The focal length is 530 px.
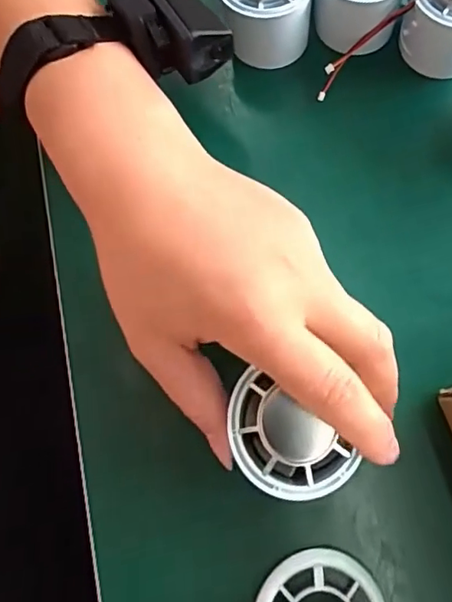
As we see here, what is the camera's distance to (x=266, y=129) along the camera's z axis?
0.33 m

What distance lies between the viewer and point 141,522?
281 millimetres

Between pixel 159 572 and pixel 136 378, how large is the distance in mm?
84

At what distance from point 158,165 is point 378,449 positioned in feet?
0.46

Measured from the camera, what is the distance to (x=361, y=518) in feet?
0.87

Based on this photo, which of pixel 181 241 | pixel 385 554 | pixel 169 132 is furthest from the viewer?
pixel 385 554

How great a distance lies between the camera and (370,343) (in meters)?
0.21

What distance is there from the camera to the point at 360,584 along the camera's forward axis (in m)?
0.26

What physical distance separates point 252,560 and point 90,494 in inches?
3.20

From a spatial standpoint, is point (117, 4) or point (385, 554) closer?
point (117, 4)

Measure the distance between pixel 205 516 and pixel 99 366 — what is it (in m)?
0.09

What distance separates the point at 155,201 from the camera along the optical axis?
8.27 inches

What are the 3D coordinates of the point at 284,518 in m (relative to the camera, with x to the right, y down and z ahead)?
(0.030, 0.095, 0.271)

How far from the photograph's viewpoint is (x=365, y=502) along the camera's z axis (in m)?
0.27

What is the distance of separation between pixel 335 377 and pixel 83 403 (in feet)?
0.48

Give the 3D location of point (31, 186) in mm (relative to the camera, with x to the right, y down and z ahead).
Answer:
(-328, -212, 951)

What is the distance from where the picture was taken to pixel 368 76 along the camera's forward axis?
0.31m

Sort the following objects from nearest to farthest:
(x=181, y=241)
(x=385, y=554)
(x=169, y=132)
(x=181, y=241) < (x=169, y=132) < (x=385, y=554)

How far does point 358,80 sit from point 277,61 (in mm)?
54

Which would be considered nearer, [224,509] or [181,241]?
[181,241]

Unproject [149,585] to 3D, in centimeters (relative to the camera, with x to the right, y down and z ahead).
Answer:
(-3.0, 11.8, 27.1)

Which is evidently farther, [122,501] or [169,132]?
[122,501]

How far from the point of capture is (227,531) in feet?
0.91
